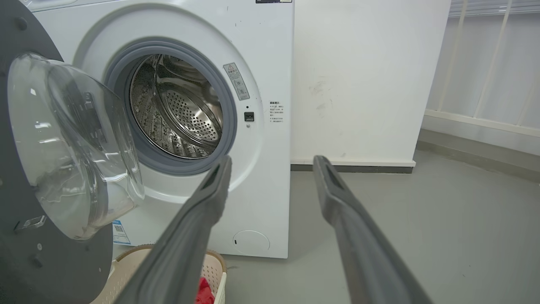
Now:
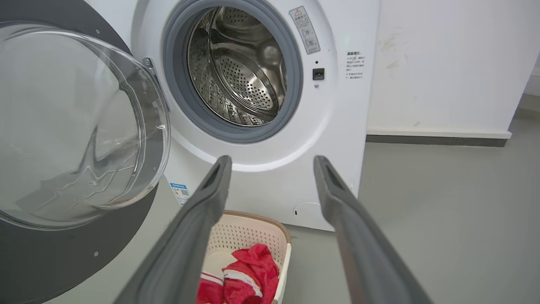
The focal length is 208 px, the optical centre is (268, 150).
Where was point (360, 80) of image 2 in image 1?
[281, 123]
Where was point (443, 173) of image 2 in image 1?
[365, 197]
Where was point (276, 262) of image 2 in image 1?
[215, 293]
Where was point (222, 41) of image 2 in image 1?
[168, 76]
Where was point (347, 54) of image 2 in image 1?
[270, 103]
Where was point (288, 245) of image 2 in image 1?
[224, 273]
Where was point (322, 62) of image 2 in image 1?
[252, 107]
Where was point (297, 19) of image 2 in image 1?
[229, 72]
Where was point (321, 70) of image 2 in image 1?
[251, 113]
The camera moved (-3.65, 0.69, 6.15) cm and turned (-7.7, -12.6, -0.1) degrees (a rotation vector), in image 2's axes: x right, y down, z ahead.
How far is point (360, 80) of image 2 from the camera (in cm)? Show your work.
Match in image 1: (281, 123)
Lens distortion: small
With the camera's turn undone = (281, 123) rotated by (7.7, 12.6, 0.1) degrees = (330, 92)
Parallax in x = 330 - 360 = -30 px
Pixels from centre = 330 - 268 = 62 px
Depth = (focal length × move right - pixels from centre × move ahead) / parallax = (208 × (-3.65) - 62 × 6.15) / (-30) = (-759.2 - 381.3) / (-30) = -1140.5 / (-30) = 38.0 cm
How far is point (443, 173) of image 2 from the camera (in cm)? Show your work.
Match in image 1: (365, 197)
Lens distortion: too large to triangulate
Depth by eye ≈ 79.6 cm
